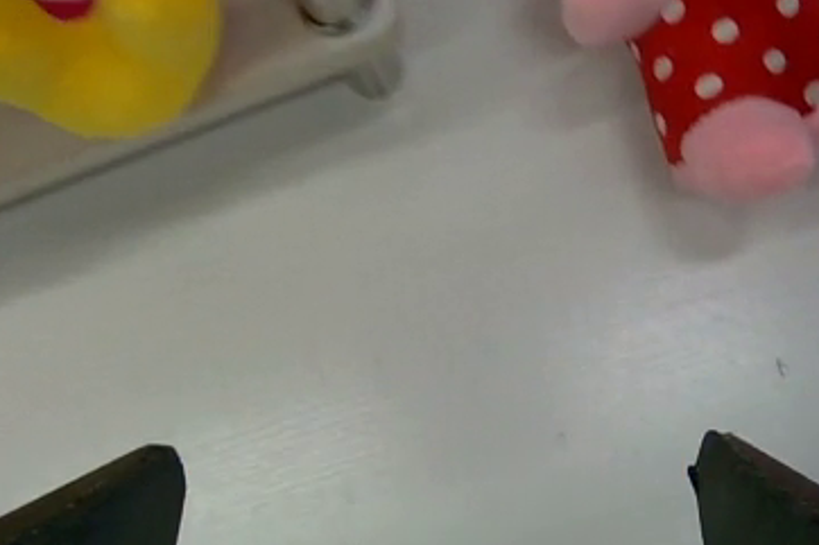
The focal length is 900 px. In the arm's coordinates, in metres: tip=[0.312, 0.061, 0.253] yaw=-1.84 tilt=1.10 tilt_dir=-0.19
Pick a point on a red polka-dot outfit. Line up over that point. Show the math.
Red polka-dot outfit: at (713, 1)
Going straight down, the gripper lands at: (539, 512)
Error right in the image ≈ 0.071 m
Error up in the image ≈ 0.168 m
Image right, in the arm's axes = (cos(yaw), sin(yaw)) = (cos(-1.84), sin(-1.84)) = (-0.266, -0.964)
Image up, in the arm's axes = (-sin(yaw), cos(yaw)) = (0.964, -0.266)
Move = error right · image right + error up · image up = 0.071 · (-0.266, -0.964) + 0.168 · (0.964, -0.266) = (0.143, -0.113) m
Target = tip + move = (0.312, 0.061) + (0.143, -0.113) = (0.455, -0.052) m
Distance to move = √(0.143² + (-0.113)²) = 0.182 m
Lined up before moving (within 0.02 m)? 0.182 ≥ 0.02, so no
